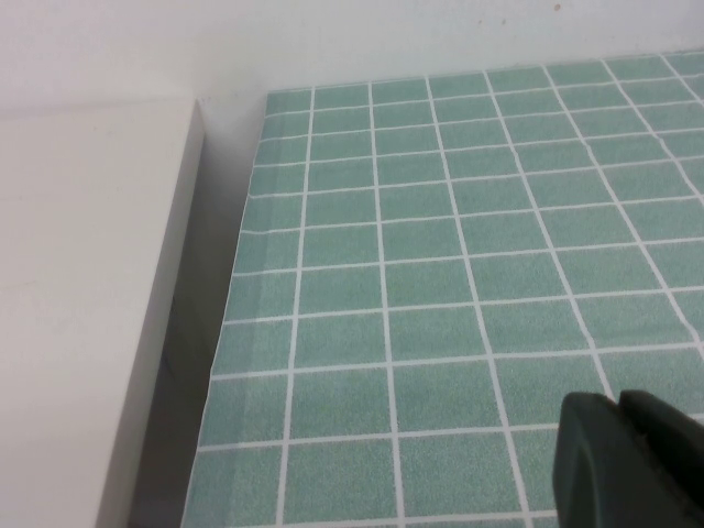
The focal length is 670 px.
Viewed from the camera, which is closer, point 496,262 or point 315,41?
point 496,262

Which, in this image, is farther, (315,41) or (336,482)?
(315,41)

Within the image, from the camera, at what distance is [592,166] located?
1.471 feet

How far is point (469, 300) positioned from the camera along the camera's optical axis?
1.180 feet

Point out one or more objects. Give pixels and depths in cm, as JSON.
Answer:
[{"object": "white panel", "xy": [77, 309], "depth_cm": 36.5}]

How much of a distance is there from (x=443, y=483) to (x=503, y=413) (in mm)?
46

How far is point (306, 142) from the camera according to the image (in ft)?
1.685

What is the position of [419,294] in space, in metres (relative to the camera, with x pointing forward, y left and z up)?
(0.369, -0.036, -0.013)

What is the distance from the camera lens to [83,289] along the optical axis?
0.378 meters

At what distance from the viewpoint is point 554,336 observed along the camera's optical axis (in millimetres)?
333

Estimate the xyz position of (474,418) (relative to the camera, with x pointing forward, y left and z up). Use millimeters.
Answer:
(299, -53, -66)

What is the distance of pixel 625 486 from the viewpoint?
0.270 ft

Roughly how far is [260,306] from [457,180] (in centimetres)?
16.6

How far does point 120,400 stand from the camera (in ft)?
1.022

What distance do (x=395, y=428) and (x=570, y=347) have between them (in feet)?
0.317

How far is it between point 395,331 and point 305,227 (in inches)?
4.48

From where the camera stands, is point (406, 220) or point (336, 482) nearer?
point (336, 482)

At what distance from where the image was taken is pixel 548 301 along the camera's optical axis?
0.352m
